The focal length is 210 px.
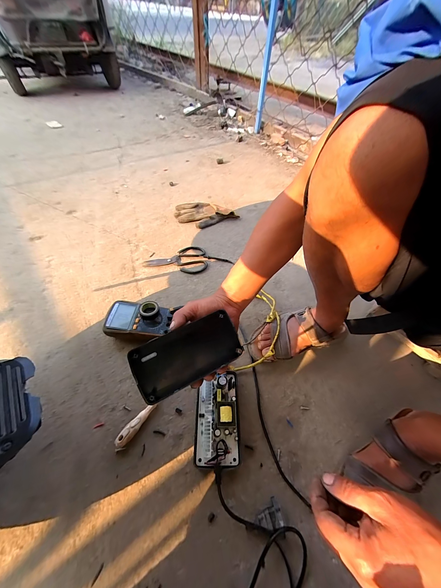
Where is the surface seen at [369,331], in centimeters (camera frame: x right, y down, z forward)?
(27.5, 6.9, 39.5)

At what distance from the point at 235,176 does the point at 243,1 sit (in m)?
0.98

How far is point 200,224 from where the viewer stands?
0.83 m

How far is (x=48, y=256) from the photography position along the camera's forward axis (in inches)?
26.42

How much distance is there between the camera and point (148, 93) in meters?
1.55

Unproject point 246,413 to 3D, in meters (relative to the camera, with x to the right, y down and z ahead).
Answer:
(0.054, 0.253, 0.455)

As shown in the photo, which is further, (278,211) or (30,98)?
(30,98)

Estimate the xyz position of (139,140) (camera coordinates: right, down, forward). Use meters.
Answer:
(-0.461, -0.868, 1.212)

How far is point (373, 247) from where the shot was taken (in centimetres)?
21.9

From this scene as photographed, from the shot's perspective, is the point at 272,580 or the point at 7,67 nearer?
the point at 272,580

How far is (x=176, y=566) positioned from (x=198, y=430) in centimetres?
17.5

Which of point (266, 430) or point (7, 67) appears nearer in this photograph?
point (266, 430)

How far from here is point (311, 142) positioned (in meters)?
1.17

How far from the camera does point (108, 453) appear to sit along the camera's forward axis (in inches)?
15.65

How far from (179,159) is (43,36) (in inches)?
24.05

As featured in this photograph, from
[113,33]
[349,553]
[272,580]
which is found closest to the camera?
[349,553]

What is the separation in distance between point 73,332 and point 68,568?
1.325 feet

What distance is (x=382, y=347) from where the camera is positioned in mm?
554

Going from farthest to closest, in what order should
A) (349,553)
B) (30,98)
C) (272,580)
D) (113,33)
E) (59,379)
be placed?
(113,33) → (30,98) → (59,379) → (272,580) → (349,553)

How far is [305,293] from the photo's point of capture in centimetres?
65.5

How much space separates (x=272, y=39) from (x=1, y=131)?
56.89 inches

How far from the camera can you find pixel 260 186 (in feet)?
3.44

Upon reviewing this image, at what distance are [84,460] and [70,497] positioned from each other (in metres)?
0.05
